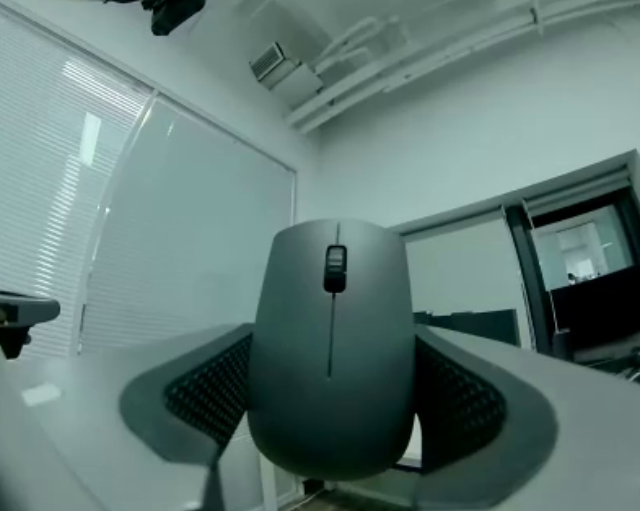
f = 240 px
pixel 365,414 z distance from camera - 86 millimetres
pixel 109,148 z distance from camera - 897 millimetres
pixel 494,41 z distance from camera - 1004 millimetres
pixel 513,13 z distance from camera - 804 millimetres
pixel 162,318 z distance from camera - 1054 millimetres
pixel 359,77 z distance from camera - 1429 millimetres
